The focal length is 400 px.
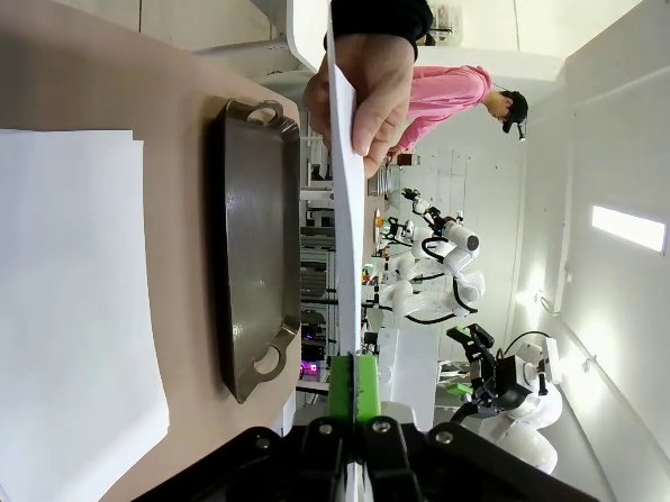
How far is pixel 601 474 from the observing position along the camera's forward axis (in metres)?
2.04

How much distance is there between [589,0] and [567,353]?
4417 millimetres

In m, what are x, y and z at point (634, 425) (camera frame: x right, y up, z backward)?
(1.811, -1.032, -1.806)

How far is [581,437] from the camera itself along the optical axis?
8.170 ft

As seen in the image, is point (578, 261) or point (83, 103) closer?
point (83, 103)

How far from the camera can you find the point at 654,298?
71.06 inches

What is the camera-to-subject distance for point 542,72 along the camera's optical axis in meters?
3.07

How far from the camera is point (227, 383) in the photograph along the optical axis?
1.646 feet

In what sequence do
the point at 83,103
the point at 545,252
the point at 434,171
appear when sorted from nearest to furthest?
the point at 83,103 → the point at 545,252 → the point at 434,171

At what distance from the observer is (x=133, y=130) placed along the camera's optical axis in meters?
0.32

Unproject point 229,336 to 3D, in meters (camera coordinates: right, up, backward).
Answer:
(-0.129, -0.103, -0.475)

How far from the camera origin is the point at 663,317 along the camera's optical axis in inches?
66.50

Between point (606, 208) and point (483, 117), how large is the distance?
2.69 metres

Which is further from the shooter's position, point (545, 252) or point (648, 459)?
point (545, 252)

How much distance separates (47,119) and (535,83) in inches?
154.05

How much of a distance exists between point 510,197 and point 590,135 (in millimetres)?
2053

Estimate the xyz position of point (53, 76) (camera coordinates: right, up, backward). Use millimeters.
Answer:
(-196, 124, -217)

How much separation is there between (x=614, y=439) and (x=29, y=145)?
3019mm

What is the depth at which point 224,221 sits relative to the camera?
444 mm

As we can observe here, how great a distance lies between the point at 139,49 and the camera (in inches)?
12.09

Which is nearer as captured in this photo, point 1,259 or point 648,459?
point 1,259

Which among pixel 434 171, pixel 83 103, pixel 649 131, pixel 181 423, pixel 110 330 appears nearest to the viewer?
pixel 83 103

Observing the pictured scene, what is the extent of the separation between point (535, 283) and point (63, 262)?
4608mm
